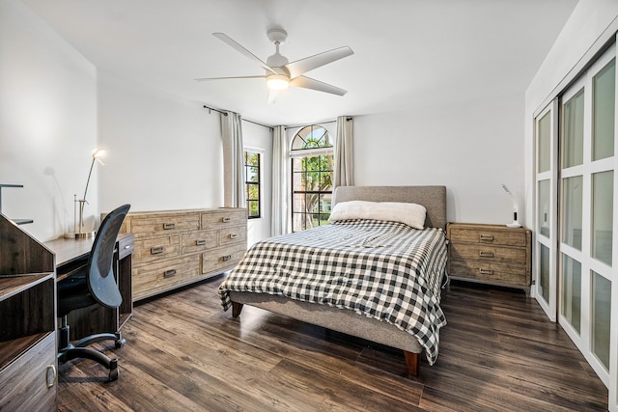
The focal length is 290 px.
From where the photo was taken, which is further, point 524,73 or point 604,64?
point 524,73

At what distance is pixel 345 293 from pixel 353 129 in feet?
10.8

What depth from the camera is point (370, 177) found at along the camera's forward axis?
183 inches

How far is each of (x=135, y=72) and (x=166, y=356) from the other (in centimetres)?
276

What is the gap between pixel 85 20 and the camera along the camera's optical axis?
211 cm

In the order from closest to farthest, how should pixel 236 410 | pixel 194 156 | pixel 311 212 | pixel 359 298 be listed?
pixel 236 410
pixel 359 298
pixel 194 156
pixel 311 212

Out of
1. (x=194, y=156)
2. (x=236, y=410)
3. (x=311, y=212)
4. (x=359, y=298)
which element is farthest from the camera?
(x=311, y=212)

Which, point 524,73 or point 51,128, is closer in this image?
point 51,128

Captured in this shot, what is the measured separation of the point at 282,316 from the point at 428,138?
3.16m

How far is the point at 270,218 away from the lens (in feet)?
18.4

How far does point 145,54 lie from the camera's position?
8.61ft

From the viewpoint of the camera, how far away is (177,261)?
332 centimetres

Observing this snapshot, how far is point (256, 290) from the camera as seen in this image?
2387 mm

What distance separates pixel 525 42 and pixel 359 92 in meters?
1.67

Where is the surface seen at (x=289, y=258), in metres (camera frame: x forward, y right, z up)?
(2.42, -0.16, -0.43)

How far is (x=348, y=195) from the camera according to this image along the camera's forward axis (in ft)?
14.9

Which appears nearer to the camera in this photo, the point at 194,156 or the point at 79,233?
the point at 79,233

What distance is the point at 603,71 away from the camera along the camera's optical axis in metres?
1.76

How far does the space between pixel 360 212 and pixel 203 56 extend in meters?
2.58

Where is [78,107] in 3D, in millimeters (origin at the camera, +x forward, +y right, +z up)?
(2672, -2108, 902)

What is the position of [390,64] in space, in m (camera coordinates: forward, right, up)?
(2.80, 0.78, 1.36)

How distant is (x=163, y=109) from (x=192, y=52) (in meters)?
1.40

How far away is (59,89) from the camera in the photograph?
2.39 m
